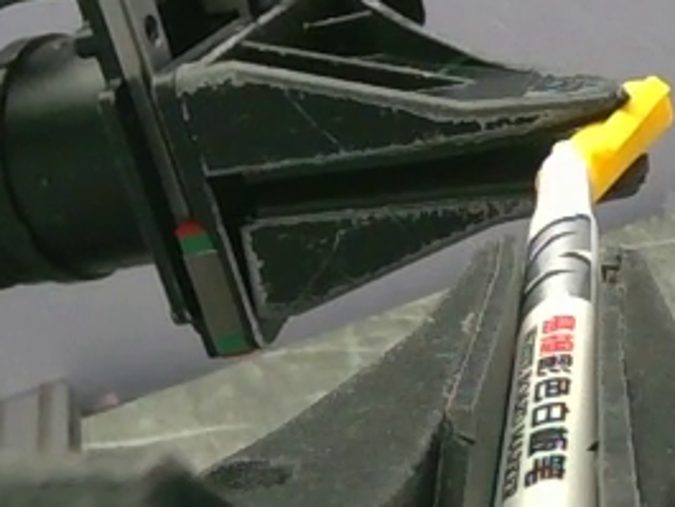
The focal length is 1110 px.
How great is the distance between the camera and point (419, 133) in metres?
0.207

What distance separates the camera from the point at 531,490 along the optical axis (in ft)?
0.312

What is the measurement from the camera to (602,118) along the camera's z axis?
0.199 m

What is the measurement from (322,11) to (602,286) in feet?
0.564

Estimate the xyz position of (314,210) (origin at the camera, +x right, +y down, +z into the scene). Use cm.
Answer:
(-0.4, -0.9, 22.2)

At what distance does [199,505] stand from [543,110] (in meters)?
0.167

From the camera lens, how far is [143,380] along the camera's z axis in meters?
0.840

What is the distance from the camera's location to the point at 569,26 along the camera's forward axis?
76.2 centimetres

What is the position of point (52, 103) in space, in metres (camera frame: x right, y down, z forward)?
(-0.060, -0.033, 0.257)

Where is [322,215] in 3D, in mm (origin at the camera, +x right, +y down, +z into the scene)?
(-2, -8, 222)

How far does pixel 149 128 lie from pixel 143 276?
0.587 meters

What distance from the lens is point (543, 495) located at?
0.094 metres

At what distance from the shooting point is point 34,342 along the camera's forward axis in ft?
2.669

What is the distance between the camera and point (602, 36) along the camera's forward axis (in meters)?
0.772

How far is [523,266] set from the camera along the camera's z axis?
138mm
